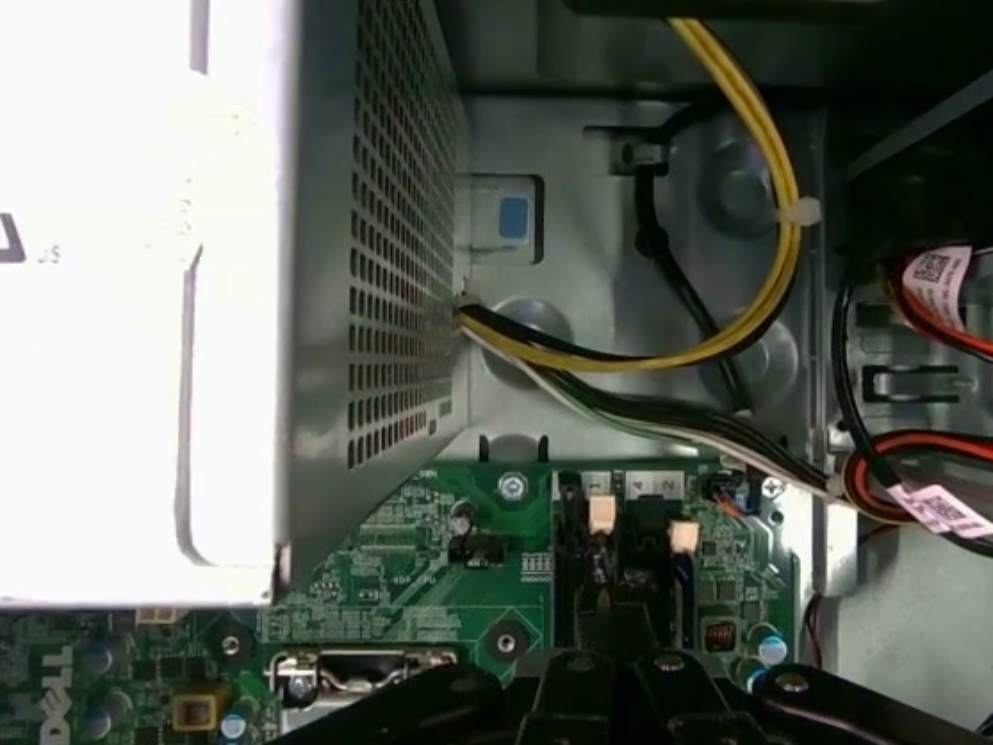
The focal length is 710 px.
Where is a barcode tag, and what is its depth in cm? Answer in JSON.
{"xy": [933, 275], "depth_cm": 14.6}
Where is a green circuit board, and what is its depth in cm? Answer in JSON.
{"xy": [93, 683], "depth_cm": 19.1}
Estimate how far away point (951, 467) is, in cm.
16.0
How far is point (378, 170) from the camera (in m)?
0.09
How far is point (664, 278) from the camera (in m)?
0.21
